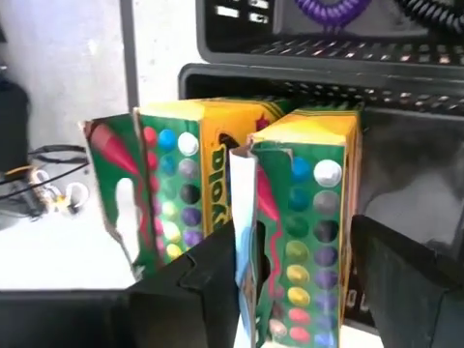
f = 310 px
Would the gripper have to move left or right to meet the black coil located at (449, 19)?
right
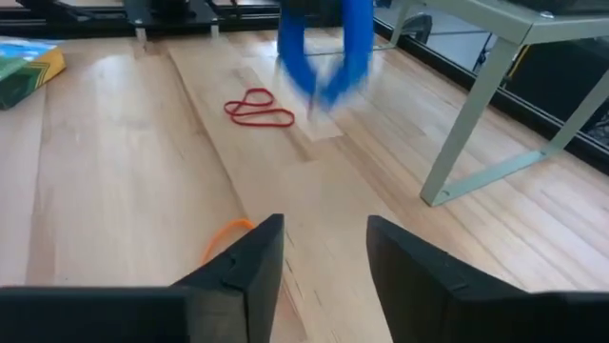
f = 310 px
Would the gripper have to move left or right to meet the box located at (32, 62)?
left
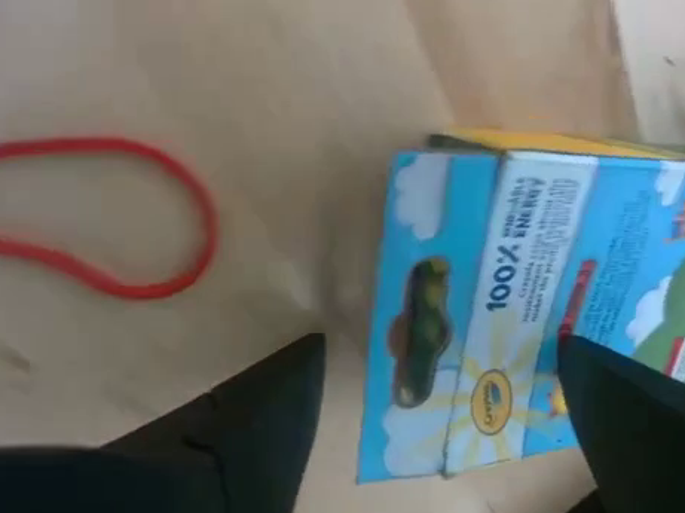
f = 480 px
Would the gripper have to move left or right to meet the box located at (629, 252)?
right
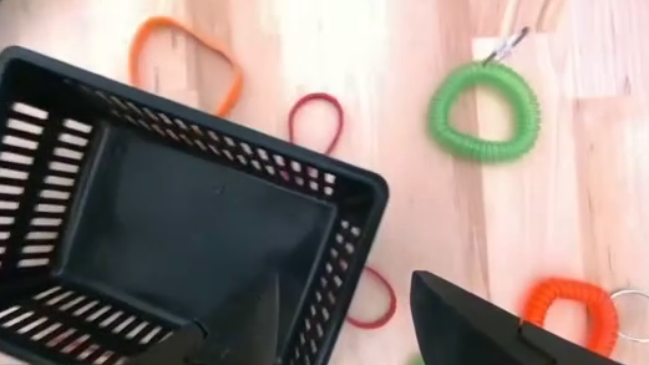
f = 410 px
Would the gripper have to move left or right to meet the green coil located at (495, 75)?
right
